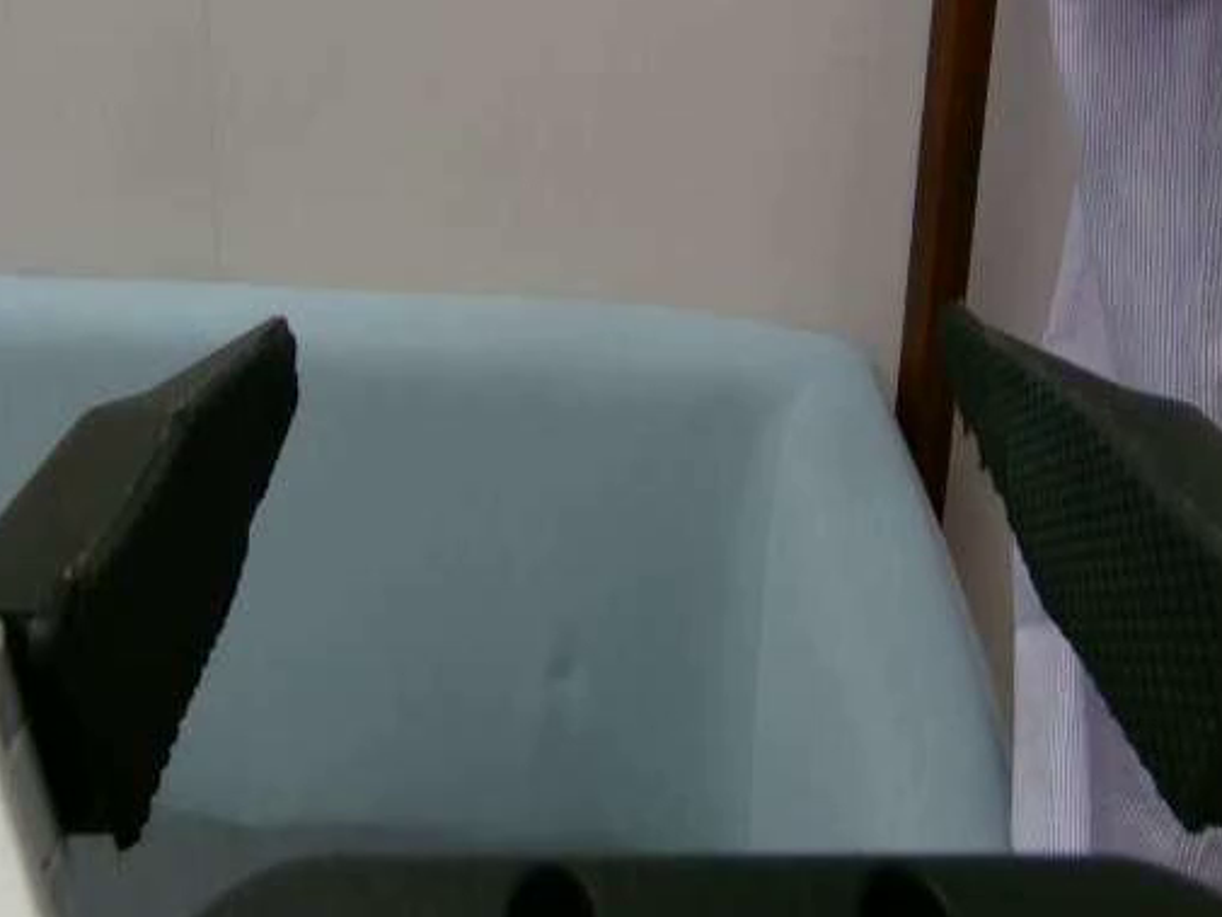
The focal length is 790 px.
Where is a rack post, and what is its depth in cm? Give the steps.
Pixel: (959, 129)
Endpoints: (921, 136), (981, 142)
Size in the image = sqrt((981 - 921)^2 + (142 - 136)^2) = 60 px
True size ≈ 5.3 cm
Depth = focal length * true size / size in the image = 790 * 5.3 / 60 = 69.8 cm
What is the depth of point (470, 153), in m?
0.74
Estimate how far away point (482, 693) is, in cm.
73.2
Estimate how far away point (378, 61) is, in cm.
74.2
